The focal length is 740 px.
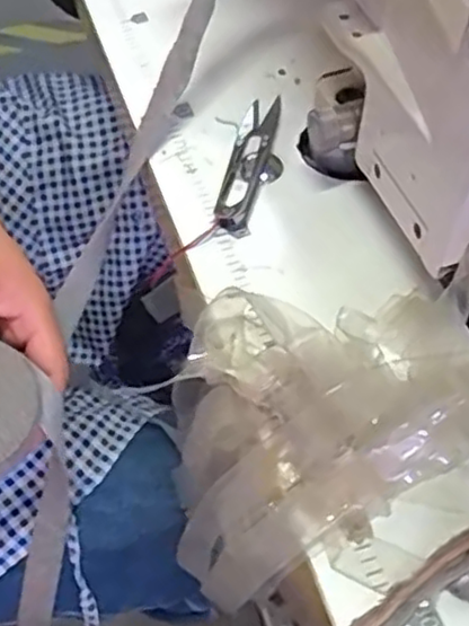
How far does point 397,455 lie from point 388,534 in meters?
0.031

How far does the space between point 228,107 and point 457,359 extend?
203mm

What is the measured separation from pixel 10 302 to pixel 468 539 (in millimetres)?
242

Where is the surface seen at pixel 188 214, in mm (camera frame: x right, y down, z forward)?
(-25, -52, 395)

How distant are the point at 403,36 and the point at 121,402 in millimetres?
280

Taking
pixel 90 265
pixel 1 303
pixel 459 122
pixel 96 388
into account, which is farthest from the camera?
pixel 96 388

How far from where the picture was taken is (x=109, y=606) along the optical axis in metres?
0.466

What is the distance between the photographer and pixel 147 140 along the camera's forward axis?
424mm

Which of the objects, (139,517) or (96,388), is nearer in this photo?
(139,517)

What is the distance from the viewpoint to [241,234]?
0.390m

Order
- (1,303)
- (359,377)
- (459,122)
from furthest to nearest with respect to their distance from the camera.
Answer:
1. (1,303)
2. (359,377)
3. (459,122)

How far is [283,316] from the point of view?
0.314m

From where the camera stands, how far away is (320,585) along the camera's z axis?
289 millimetres

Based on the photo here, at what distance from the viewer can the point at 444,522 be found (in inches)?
12.00

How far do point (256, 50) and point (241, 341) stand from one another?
0.230m

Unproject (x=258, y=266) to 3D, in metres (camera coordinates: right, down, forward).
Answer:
(0.011, -0.024, 0.378)

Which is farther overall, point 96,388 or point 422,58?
point 96,388

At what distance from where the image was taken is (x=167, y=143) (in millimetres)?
425

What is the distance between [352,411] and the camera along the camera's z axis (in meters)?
0.314

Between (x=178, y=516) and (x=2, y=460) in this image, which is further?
(x=178, y=516)

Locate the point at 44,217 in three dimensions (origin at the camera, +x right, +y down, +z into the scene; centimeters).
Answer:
(-14.5, -7.3, 55.1)

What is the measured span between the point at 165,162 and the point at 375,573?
0.793ft

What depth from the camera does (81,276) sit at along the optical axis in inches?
17.35
